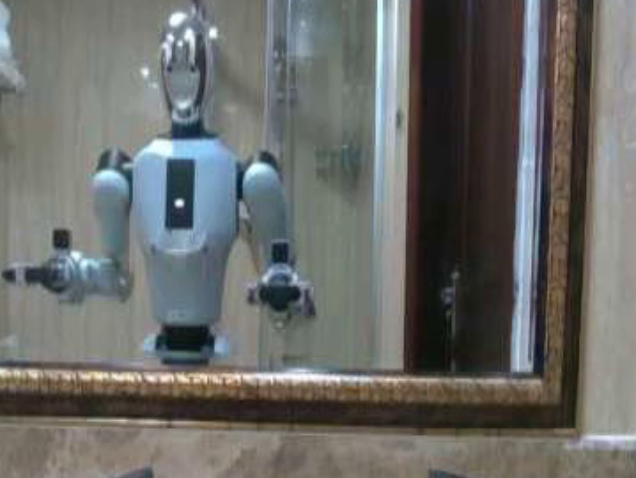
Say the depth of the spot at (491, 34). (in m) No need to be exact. approx. 1.5 m
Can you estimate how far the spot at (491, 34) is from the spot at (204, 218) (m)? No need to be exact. approx. 0.8 m
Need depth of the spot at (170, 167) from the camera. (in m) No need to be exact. approx. 1.4 m
